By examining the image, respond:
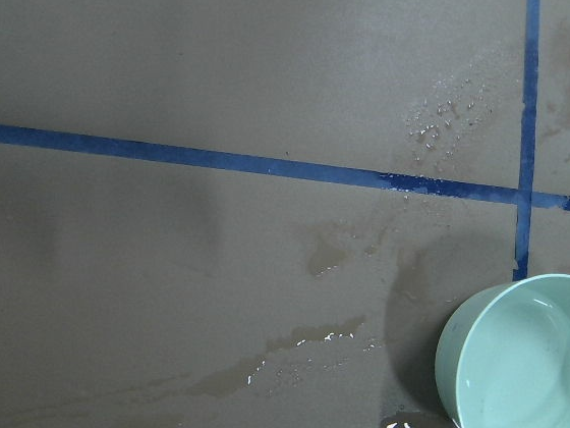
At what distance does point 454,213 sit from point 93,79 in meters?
0.228

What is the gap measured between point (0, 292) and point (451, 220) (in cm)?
26.3

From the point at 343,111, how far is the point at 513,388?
0.657 feet

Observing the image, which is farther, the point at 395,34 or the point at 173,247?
the point at 395,34

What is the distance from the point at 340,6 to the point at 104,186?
0.176 meters

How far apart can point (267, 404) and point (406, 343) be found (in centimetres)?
9.2

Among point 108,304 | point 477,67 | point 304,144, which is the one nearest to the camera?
point 108,304

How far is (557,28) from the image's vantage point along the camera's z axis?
32.0 cm

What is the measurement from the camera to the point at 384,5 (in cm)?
29.6

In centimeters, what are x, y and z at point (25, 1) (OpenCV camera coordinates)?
(-14.1, -11.6, 25.5)

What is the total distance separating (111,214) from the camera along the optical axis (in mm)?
259

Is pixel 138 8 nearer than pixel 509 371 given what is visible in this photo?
Yes

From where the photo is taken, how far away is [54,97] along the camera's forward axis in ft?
0.839

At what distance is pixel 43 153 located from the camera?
25.4 cm

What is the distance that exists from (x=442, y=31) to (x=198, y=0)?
152 millimetres

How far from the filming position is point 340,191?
28.6 cm

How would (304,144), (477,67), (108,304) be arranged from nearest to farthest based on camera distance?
(108,304), (304,144), (477,67)

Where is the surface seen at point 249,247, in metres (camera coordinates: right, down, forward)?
(-0.020, 0.019, 0.274)

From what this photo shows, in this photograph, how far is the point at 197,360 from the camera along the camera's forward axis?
0.870 feet

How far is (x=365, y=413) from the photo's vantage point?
0.283 meters

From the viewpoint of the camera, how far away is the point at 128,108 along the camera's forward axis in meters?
0.263

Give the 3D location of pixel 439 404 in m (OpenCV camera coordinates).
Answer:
(0.095, 0.117, 0.292)
